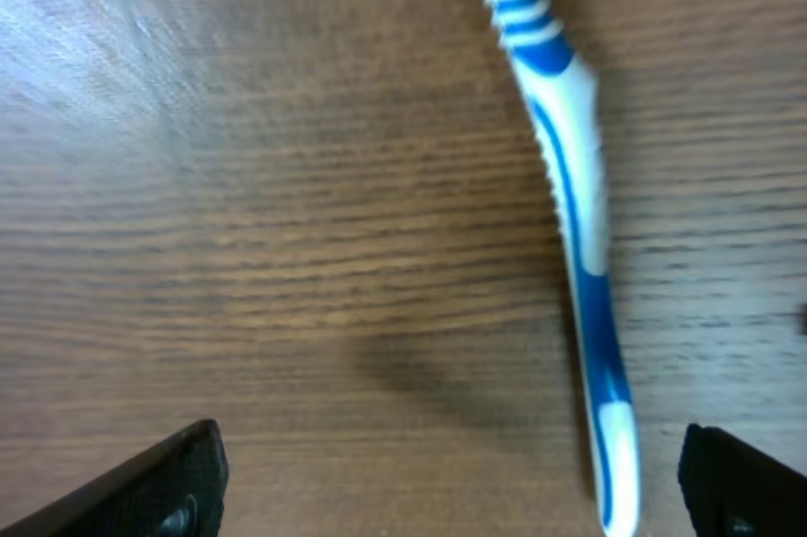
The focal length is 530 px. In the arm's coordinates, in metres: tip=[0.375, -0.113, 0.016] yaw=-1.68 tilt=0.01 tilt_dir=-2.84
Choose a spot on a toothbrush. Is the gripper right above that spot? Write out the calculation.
Toothbrush: pixel (556, 78)
Going straight down, the gripper lands at: (465, 359)
Gap right in the image: about 0.014 m
Gap up in the image: about 0.061 m
Image right, in the arm's axes = (cos(yaw), sin(yaw)) = (cos(-1.68), sin(-1.68)) = (-0.109, -0.994)
Image up, in the arm's axes = (-sin(yaw), cos(yaw)) = (0.994, -0.109)
Move = gap right * image right + gap up * image up = 0.014 * (-0.109, -0.994) + 0.061 * (0.994, -0.109) = (0.059, -0.021) m
Target = tip + move = (0.375, -0.113) + (0.059, -0.021) = (0.434, -0.134) m
Distance to move = sqrt(0.059^2 + (-0.021)^2) = 0.063 m
Lined up (within 0.02 m)? 0.063 >= 0.02, so no
